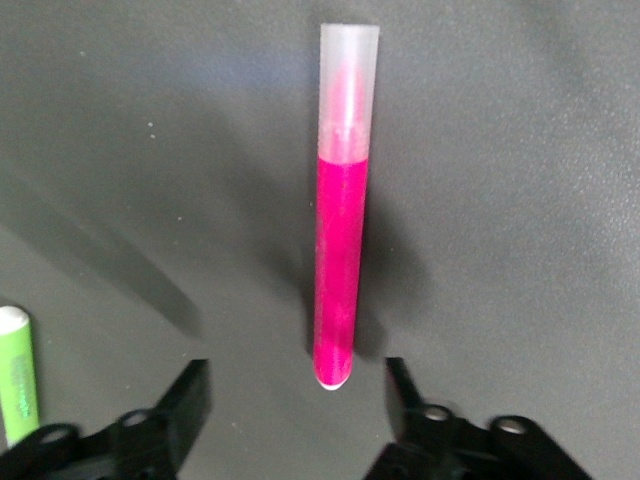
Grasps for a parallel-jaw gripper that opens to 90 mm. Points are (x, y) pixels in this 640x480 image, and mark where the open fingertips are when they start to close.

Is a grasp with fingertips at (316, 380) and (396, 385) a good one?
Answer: No

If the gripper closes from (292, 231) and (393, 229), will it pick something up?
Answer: Yes

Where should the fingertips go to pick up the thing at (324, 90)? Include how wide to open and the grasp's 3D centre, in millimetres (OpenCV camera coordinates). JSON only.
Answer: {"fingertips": [[288, 230], [395, 241]], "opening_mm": 36, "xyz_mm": [6, -3, 131]}

